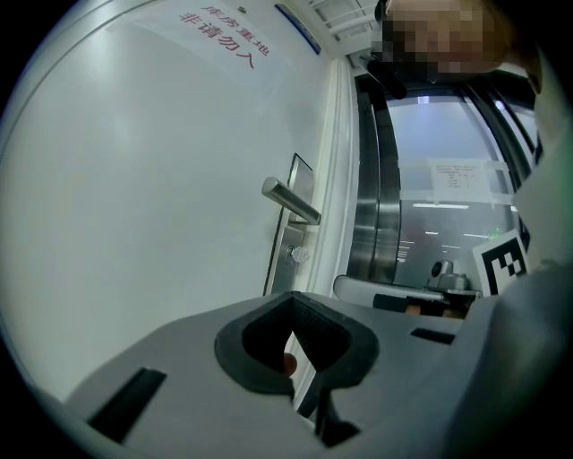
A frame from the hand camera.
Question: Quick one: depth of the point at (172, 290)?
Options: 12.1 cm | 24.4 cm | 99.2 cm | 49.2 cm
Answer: 12.1 cm

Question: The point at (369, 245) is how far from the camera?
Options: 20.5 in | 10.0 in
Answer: 20.5 in

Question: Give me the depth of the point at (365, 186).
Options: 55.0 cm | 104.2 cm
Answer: 55.0 cm

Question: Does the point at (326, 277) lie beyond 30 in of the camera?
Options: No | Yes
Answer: No

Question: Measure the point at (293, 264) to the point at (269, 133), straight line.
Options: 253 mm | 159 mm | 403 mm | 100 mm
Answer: 253 mm

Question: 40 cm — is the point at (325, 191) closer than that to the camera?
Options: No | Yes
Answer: Yes

